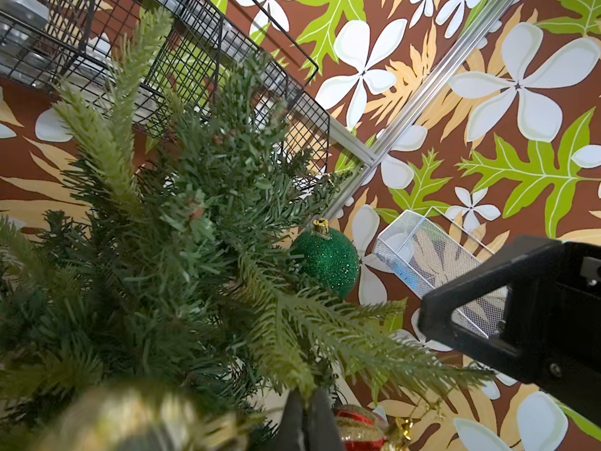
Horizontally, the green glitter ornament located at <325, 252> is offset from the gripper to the right.
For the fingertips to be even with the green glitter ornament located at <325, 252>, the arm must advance 14.2 cm.
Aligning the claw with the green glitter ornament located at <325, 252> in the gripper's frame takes 1.4 cm to the right and 3.9 cm down.
